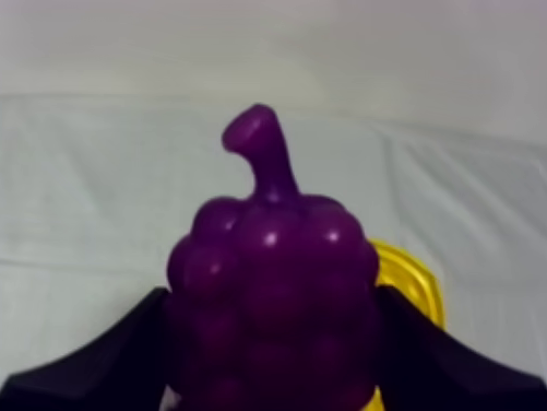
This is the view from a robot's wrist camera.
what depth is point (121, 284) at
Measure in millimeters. Maybe 371 millimeters.
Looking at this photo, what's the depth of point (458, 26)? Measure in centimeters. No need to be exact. It's 42 centimeters away.
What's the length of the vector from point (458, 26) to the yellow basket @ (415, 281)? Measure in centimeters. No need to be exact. Around 30 centimeters, point to point.
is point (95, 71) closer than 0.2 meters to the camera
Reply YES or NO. NO
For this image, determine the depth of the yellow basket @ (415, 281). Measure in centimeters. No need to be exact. Depth: 32 centimeters.
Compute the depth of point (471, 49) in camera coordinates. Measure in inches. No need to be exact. Depth: 17 inches.
